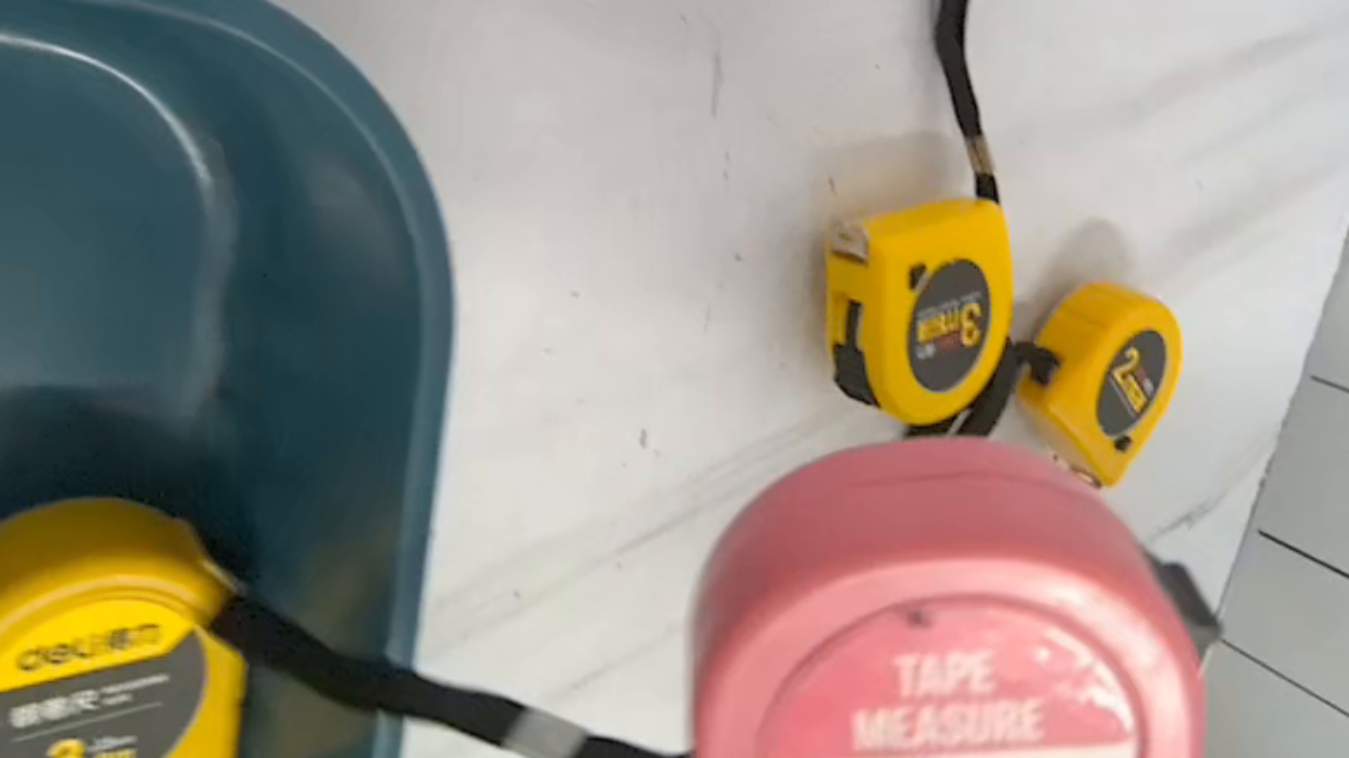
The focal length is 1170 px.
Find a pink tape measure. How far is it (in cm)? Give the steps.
Position in the image: (931, 607)
Edge pixels: (694, 689), (1198, 673)
Apparent size = √((1198 − 694)² + (689 − 673)²) = 504 px
True size ≈ 5.5 cm
Distance = focal length × true size ÷ apparent size = 1170 × 5.5 ÷ 504 = 12.8 cm
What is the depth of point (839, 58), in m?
0.305
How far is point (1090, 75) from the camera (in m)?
0.378
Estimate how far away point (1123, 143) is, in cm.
40.2
